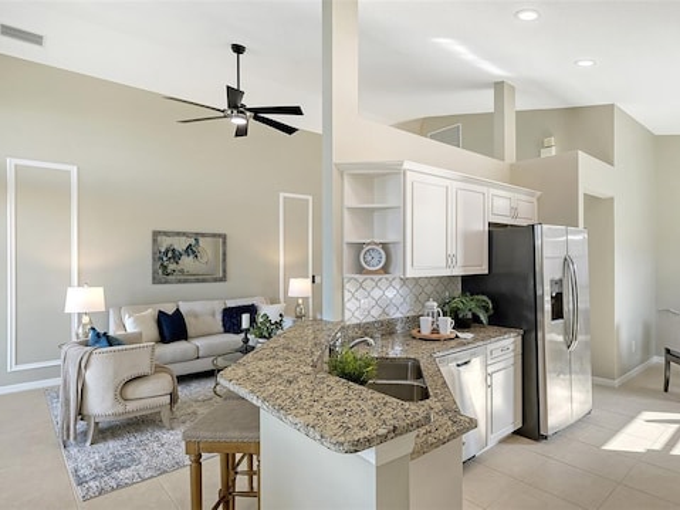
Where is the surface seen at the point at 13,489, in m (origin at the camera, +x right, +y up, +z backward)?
(-2.10, -1.51, -2.91)

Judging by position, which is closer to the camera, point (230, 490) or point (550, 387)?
point (230, 490)

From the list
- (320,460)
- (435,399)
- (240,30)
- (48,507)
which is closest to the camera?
(320,460)

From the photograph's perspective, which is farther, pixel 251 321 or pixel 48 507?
pixel 251 321

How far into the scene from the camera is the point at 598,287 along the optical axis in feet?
16.2

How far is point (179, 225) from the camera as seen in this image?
19.8 ft

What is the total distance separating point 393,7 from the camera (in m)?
3.24

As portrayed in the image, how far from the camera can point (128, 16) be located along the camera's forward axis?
430 cm

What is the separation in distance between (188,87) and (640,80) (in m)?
5.25

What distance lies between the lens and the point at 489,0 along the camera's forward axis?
2.96m

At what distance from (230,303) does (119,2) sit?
363cm

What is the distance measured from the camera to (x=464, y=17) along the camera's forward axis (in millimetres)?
3232

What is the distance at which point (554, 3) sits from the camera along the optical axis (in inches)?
115

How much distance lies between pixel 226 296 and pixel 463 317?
3898 mm

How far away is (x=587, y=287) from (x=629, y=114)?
275 centimetres

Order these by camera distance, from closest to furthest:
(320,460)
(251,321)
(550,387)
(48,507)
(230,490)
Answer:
(320,460) → (230,490) → (48,507) → (550,387) → (251,321)

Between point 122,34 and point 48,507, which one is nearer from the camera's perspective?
point 48,507

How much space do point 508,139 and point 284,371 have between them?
4.11 m

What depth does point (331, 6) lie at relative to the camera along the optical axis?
3073 mm

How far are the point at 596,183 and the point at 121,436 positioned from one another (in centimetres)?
520

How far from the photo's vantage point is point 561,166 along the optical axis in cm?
436

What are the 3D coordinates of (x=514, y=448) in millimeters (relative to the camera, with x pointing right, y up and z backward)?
(1378, -1520, -3331)

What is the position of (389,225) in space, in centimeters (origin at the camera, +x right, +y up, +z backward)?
(37, 22, -317)
